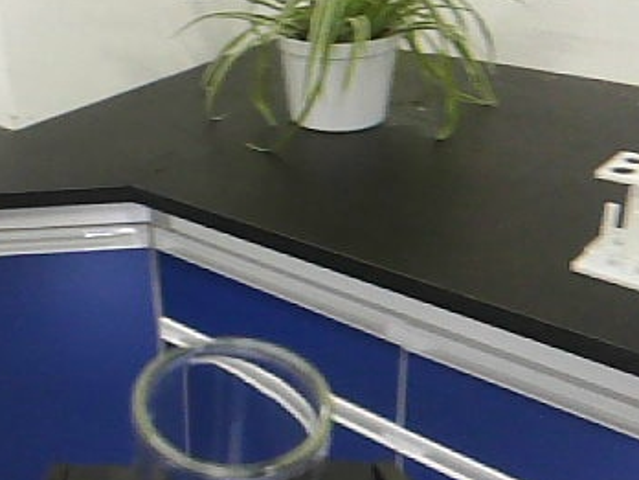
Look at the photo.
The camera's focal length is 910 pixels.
In this image, which is closer: the spot at (480,322) or the spot at (39,67)?
The spot at (480,322)
How far are the spot at (480,322) and the spot at (72,326) from each other, in metres?
About 0.60 metres
How far is the spot at (72,326) from where the picture was taken, in metres?
About 1.24 metres
For this image, determine the depth of the spot at (78,52). In metres, please.
About 1.36 metres
Q: distance between the spot at (39,67) and the spot at (78,52), in metres?
About 0.07 metres
How far away does the spot at (467,125) sit from the point where this was shot, in metres?
About 1.31 metres
